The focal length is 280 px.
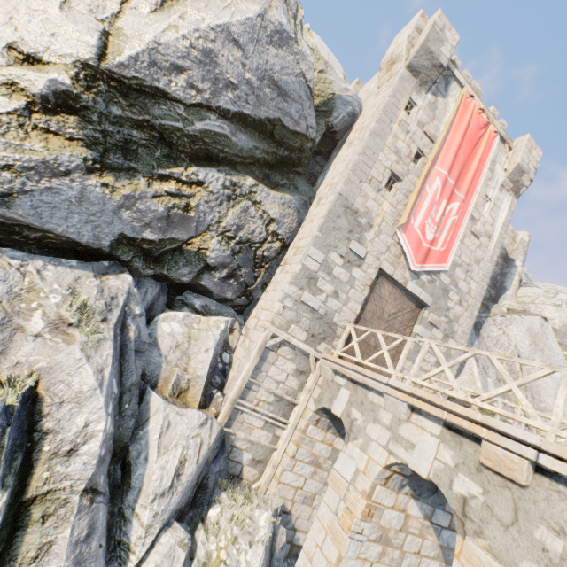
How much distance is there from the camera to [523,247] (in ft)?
63.7

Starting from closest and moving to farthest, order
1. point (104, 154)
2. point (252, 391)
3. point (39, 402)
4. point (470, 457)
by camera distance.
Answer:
point (470, 457) < point (39, 402) < point (104, 154) < point (252, 391)

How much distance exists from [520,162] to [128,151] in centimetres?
1730

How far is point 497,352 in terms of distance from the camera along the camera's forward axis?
15.1m

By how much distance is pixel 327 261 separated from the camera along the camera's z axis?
32.8 feet

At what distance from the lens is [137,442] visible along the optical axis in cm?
658

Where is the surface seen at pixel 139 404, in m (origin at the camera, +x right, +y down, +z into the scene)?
(-3.62, 3.04, 7.13)

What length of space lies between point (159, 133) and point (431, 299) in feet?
38.1

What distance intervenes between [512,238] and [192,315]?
2189cm

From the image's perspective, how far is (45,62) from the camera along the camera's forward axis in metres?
6.28

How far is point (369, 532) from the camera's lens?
6.08 metres

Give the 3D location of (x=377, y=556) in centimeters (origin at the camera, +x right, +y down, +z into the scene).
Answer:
(208, 601, 624)

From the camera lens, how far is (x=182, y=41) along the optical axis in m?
7.52

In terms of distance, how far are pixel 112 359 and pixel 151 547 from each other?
408 centimetres

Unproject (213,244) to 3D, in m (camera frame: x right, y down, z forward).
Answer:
(-2.28, -1.26, 9.30)

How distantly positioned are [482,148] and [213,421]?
16.1 meters

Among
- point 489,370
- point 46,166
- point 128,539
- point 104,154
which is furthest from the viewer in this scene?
point 489,370

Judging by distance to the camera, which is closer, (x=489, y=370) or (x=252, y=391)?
(x=252, y=391)

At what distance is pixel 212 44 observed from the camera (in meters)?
8.07

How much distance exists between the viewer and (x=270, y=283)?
1093cm

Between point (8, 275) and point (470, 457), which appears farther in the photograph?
point (8, 275)

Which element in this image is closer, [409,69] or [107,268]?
[107,268]

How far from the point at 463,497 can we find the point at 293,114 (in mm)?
11846
